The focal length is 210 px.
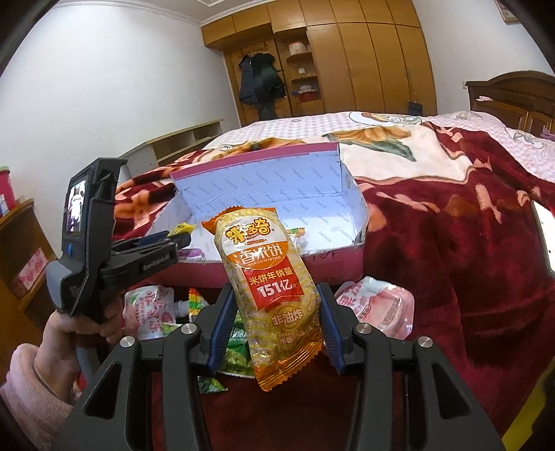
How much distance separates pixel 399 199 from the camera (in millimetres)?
290

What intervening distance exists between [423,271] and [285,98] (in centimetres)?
336.0

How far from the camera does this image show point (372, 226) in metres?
0.241

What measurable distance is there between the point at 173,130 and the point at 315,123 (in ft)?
5.453

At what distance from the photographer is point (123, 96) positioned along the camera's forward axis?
1.157 metres

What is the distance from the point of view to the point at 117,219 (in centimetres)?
38.8

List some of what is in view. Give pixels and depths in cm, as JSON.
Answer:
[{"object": "rice-cracker pack", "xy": [269, 278], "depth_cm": 10.6}]

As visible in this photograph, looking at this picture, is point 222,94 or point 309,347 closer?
point 309,347

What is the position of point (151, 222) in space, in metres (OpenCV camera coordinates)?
(-0.256, -0.023, 0.376)

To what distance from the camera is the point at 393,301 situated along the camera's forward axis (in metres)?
0.137

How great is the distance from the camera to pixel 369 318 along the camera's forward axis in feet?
0.454

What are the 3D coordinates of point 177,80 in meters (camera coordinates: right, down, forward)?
(-1.136, -1.720, 1.739)

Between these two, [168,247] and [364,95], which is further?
[364,95]

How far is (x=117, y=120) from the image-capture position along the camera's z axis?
3.823 ft

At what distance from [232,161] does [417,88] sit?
2972 millimetres

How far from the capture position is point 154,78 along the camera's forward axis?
4.675 ft

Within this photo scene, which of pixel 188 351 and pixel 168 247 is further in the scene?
pixel 168 247

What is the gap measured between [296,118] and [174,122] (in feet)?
5.026
